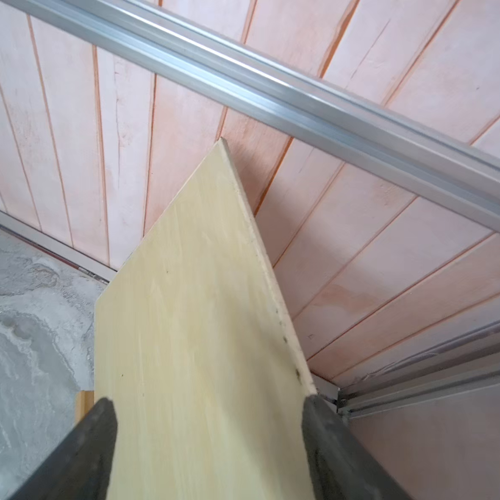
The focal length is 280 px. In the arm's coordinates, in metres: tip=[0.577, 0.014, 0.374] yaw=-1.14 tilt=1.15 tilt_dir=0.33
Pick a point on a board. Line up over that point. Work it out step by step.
Board: at (204, 378)
Where the gripper would land: (169, 457)
Offset right in the image ≈ 0.015 m
Offset up in the image ≈ 0.039 m
Image right, in the arm's axes = (cos(yaw), sin(yaw)) = (cos(-1.14), sin(-1.14)) = (0.418, -0.909)
Image up, in the arm's axes = (-sin(yaw), cos(yaw)) = (0.909, 0.418)
Move = offset right * image right + offset up * image up = 0.015 * (0.418, -0.909) + 0.039 * (0.909, 0.418) = (0.042, 0.003) m
New position = tip + move = (0.577, 0.014) + (0.042, 0.003) = (0.619, 0.017) m
Distance to move = sqrt(0.042^2 + 0.003^2) = 0.042 m
Already lined up (within 0.02 m)? 0.042 >= 0.02, so no
